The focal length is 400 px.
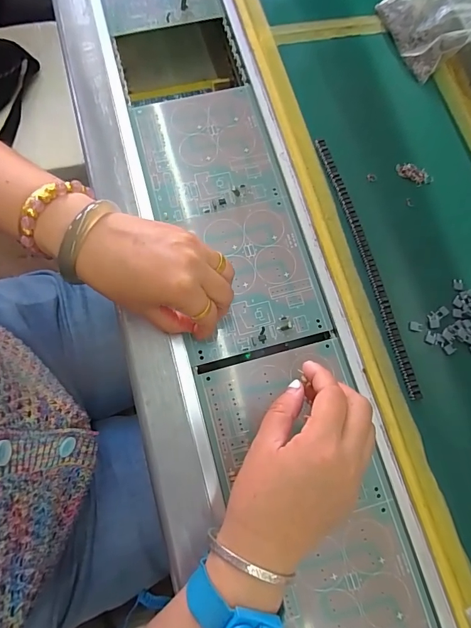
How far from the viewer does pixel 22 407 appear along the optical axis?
1.003 feet

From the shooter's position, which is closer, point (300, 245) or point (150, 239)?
point (150, 239)

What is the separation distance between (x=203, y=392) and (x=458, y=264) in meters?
0.24

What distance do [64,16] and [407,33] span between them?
344mm

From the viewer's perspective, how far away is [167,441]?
0.30 metres

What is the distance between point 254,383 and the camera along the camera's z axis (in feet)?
1.06

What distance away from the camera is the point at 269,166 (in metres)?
0.37

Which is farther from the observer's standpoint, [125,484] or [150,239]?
[125,484]

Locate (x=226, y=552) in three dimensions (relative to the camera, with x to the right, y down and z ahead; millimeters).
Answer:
(-5, 136, 227)

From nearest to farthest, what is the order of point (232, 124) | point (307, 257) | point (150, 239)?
point (150, 239), point (307, 257), point (232, 124)

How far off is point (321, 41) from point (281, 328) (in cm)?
30.1

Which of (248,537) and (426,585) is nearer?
(248,537)

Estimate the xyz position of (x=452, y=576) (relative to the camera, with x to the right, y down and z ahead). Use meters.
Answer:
(0.153, 0.185, 0.279)

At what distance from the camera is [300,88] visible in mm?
396

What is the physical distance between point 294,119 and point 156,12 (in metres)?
0.20

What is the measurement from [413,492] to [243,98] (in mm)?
378

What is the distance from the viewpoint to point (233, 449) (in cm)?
30.6

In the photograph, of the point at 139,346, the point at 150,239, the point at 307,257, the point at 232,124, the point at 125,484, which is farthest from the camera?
the point at 125,484

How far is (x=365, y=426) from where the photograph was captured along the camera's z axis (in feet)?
0.83

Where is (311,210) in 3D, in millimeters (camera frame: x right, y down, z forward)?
(67, -92, 351)

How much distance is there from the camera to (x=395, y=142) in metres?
0.38

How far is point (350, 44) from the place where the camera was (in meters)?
0.41

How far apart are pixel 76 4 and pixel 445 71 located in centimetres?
37.4
